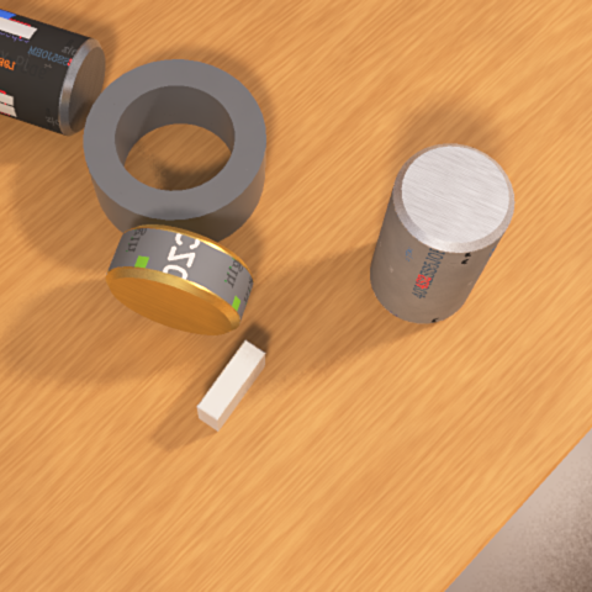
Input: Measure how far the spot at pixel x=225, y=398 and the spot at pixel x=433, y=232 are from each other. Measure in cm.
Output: 15.9
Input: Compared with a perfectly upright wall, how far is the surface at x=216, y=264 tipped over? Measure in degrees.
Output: 57
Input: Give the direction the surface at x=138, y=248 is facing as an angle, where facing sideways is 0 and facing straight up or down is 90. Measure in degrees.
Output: 58
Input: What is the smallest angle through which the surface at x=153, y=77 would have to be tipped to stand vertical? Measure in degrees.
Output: 90
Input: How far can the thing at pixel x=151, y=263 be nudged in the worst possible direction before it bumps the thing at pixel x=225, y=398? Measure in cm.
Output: 0.9
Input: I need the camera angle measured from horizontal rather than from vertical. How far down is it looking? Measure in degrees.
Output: 69
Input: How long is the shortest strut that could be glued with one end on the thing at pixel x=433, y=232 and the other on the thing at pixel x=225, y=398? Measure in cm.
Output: 8.5
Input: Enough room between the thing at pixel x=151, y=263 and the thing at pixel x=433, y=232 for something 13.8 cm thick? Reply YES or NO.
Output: NO
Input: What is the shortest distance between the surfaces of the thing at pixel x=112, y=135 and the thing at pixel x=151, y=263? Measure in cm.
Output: 1.5
